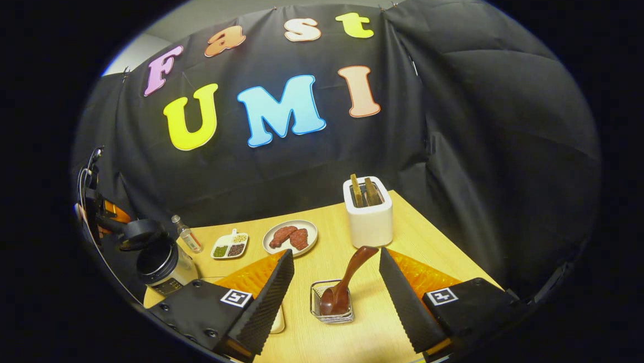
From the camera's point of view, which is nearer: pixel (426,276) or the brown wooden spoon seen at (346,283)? pixel (426,276)
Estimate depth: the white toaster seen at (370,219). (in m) 0.432
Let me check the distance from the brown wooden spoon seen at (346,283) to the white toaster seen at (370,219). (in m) 0.203
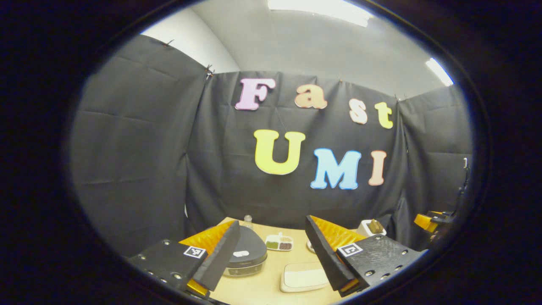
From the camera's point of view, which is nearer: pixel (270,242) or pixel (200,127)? pixel (270,242)
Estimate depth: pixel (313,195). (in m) 0.877
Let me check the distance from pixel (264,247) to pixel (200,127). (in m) 1.006
